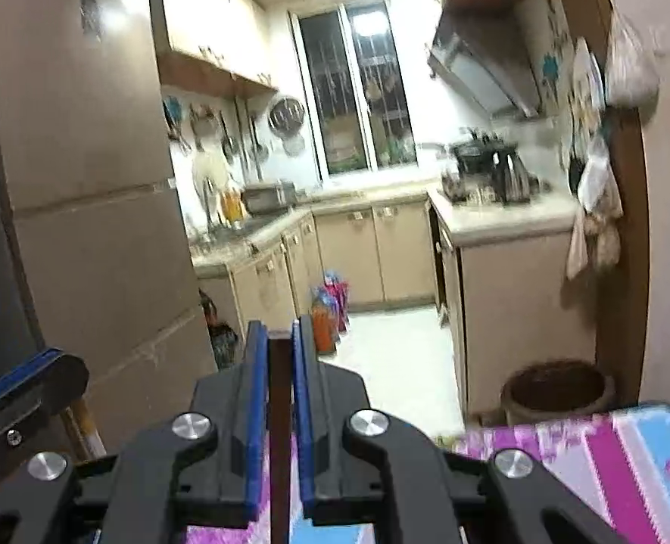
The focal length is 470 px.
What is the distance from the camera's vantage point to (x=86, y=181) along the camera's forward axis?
86.7 cm

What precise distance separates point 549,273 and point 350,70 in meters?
2.434

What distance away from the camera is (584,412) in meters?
1.216

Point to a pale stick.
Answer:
(85, 430)

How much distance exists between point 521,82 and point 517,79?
0.98 inches

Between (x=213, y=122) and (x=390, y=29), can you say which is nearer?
(x=213, y=122)

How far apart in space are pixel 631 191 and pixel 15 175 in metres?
1.525

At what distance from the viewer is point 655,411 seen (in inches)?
19.55

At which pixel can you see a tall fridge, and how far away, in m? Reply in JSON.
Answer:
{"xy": [82, 176], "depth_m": 0.853}

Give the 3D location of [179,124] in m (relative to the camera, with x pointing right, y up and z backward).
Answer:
(-0.883, 0.841, -2.464)

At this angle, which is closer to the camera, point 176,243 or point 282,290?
point 176,243

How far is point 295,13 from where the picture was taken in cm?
317.3

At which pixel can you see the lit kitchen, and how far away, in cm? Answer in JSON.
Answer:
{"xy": [377, 191], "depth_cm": 308.7}

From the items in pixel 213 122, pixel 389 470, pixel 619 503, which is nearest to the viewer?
pixel 389 470

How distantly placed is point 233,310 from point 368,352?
1096 mm

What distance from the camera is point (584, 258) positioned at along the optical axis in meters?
1.317

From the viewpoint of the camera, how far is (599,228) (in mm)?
1239

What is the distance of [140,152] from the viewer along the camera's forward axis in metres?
1.049

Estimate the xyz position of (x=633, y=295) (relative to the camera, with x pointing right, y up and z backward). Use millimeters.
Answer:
(945, -99, -1249)

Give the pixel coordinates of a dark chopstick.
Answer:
(278, 539)

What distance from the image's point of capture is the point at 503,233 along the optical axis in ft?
4.903
